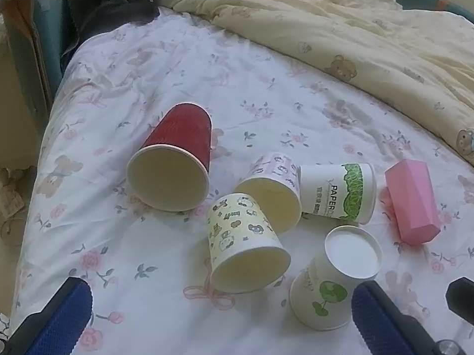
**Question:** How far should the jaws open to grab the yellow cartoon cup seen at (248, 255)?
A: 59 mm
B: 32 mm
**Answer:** A

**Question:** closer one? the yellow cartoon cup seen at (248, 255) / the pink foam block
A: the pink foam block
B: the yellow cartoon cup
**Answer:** B

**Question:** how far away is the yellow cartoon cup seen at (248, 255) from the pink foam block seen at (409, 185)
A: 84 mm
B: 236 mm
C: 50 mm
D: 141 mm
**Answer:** B

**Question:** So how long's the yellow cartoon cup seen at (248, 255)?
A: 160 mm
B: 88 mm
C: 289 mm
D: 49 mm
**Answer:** B

